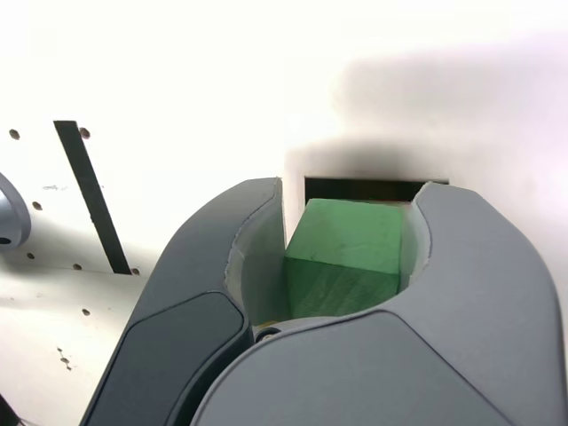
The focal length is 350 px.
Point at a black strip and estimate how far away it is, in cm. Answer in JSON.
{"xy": [72, 141], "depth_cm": 26.7}
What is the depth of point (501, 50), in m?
0.19
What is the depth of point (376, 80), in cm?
20.6
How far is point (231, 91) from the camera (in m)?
0.23
